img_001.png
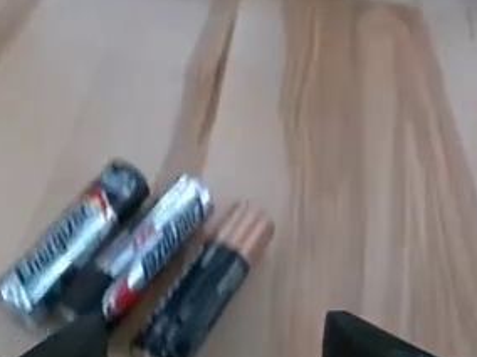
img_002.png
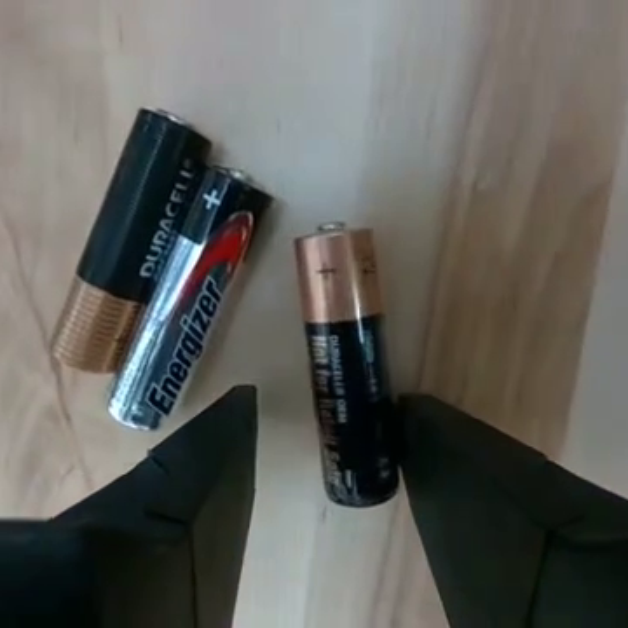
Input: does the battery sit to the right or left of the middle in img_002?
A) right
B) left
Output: B
